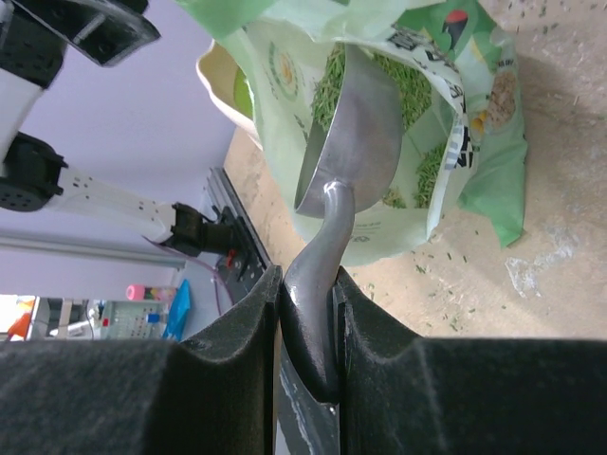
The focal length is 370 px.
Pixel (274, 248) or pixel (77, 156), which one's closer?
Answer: Pixel (274, 248).
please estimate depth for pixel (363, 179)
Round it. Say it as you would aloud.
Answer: Seven inches.
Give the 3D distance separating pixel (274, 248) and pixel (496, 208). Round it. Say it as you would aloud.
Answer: Sixteen inches.
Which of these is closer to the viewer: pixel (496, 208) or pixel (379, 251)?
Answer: Pixel (379, 251).
